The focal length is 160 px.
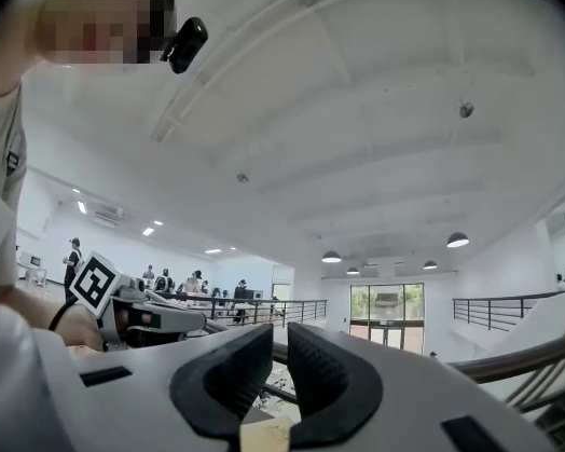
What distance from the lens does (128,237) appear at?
19.914 ft

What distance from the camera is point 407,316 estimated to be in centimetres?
630.8

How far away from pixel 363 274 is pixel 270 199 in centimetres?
637.5

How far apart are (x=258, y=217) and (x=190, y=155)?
275.2 cm

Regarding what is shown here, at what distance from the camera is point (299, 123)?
2651 mm

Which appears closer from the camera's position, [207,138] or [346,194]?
[207,138]

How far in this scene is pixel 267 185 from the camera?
4.35 m

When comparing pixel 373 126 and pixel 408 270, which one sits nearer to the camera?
pixel 373 126

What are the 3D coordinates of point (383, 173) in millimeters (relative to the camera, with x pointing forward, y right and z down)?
(3464, 2367, -1291)

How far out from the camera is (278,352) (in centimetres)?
63.5

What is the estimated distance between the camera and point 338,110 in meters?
2.35

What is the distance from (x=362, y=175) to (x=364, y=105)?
1753mm

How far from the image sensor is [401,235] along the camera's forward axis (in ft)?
18.46

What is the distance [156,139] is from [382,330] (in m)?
11.15

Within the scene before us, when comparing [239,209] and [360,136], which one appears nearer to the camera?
[360,136]

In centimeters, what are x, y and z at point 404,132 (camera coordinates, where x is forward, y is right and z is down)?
(244.8, 225.9, -180.3)

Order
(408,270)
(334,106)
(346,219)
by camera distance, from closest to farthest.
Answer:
(334,106) < (346,219) < (408,270)

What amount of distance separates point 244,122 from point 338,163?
2123 millimetres

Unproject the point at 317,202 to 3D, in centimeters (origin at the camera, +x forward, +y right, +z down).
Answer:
(488.1, 105.9, -72.7)

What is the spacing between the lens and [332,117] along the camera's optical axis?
8.171 feet

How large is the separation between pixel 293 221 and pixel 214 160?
3492mm

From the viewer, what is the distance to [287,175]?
397.2 centimetres

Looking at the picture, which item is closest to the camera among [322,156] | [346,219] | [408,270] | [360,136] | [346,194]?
[360,136]
